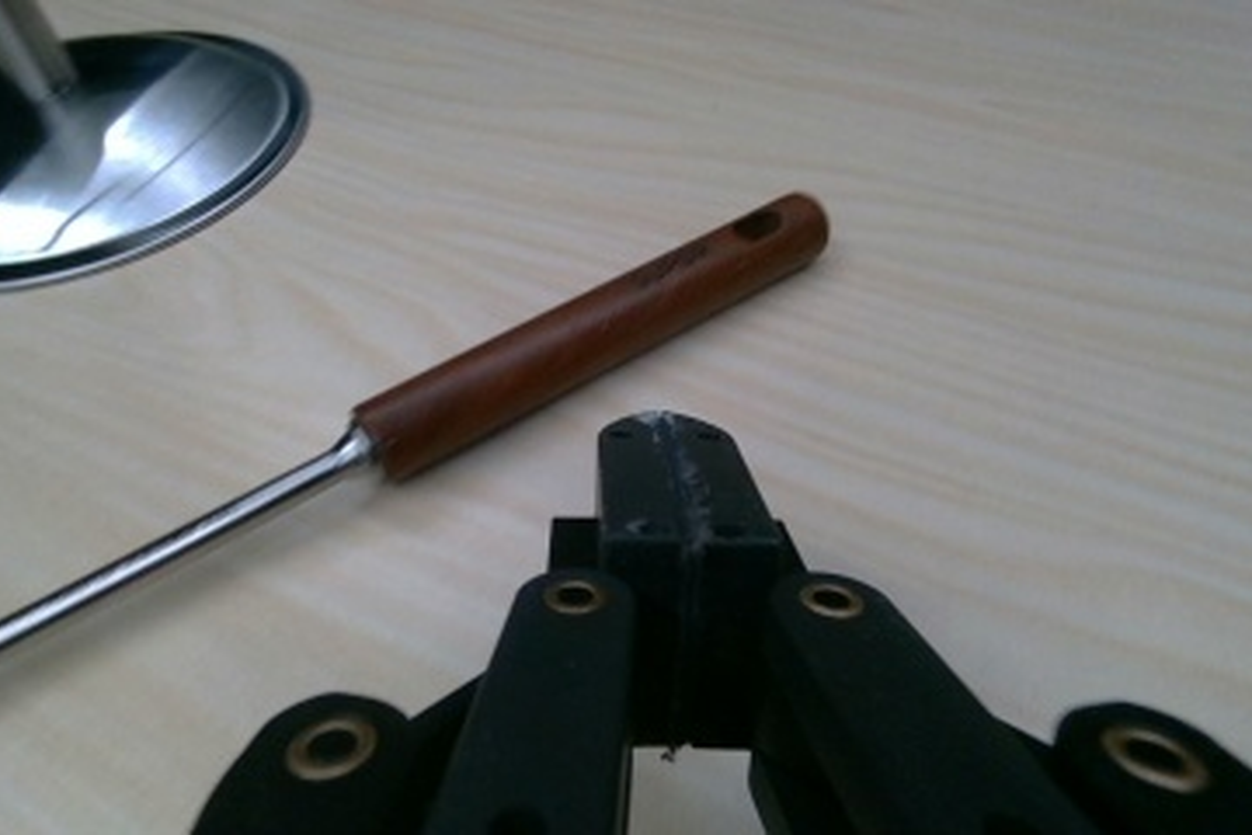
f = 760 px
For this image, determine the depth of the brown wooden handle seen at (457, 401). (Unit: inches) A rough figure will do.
6 in, roughly.

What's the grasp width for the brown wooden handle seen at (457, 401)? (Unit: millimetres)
17 mm

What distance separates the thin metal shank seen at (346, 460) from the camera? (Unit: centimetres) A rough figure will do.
Approximately 15 cm.

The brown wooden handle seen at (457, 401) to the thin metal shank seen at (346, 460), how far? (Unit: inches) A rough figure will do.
That's roughly 1 in.

